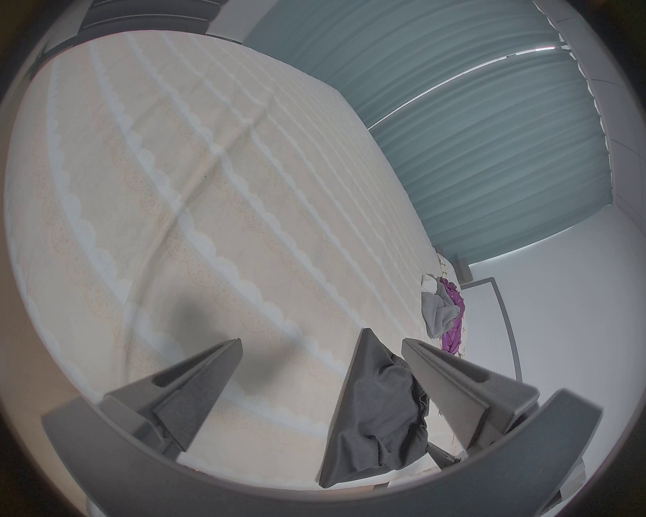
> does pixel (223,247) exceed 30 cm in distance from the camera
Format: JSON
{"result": false}
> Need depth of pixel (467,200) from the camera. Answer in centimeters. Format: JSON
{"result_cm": 123.3}
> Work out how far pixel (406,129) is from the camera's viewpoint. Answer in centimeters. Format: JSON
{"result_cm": 111.3}
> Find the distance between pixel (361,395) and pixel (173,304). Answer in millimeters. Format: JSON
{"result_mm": 233}
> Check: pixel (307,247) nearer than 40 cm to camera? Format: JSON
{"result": true}
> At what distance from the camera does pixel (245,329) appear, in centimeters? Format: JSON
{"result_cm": 13.3}
